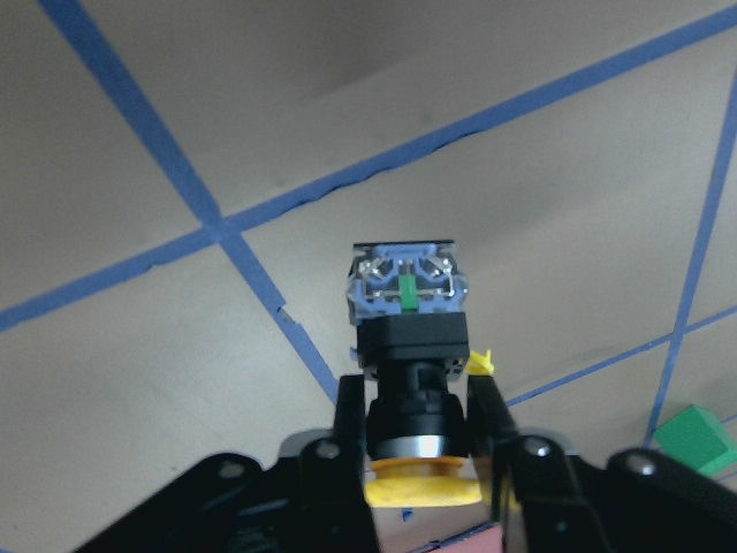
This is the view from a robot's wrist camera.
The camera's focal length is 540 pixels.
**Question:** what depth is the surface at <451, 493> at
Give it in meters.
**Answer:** approximately 0.137 m

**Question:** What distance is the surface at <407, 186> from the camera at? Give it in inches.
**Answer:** approximately 9.0 in

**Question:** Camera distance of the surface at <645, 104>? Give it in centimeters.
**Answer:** approximately 23.7 cm

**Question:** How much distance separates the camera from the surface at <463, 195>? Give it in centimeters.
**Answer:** approximately 24.1 cm

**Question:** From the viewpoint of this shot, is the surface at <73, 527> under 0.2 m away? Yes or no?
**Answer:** no

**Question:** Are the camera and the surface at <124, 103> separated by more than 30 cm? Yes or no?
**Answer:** no

